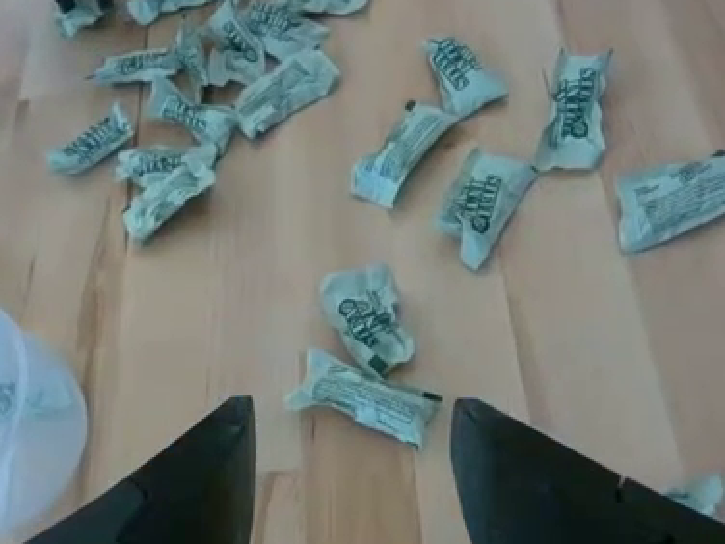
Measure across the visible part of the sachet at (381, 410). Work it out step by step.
Physical size ~ 5.2 cm
Edges: (304, 378), (425, 428)
Apparent size = sqrt((425 - 304)**2 + (428 - 378)**2) = 131 px
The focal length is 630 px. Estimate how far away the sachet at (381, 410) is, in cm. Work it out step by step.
Depth = focal length * physical size / apparent size = 630 * 5.2 / 131 = 25.0 cm
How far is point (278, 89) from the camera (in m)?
0.320
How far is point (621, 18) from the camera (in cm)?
28.8
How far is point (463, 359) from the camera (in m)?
0.245
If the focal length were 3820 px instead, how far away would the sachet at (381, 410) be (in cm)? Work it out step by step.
Depth = focal length * physical size / apparent size = 3820 * 5.2 / 131 = 151.6 cm
